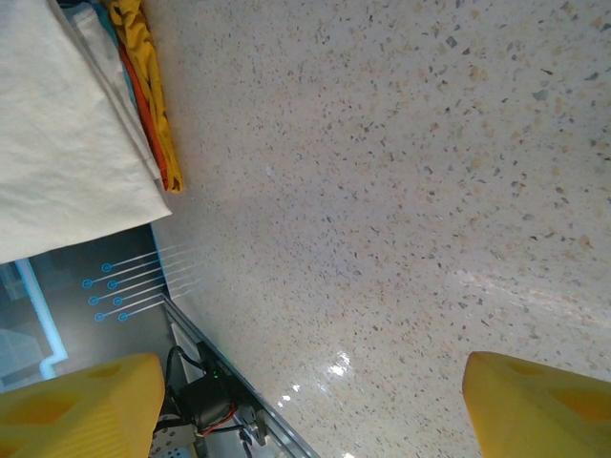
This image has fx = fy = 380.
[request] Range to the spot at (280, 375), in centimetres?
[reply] 38.5 cm.
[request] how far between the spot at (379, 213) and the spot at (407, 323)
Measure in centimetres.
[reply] 6.4 cm.
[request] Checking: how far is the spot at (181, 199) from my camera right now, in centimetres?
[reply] 48.4 cm.
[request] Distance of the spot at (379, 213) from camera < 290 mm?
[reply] Yes.
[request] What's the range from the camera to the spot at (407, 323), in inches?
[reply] 8.2 in.
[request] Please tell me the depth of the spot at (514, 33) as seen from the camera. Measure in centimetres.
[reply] 12.4 cm.
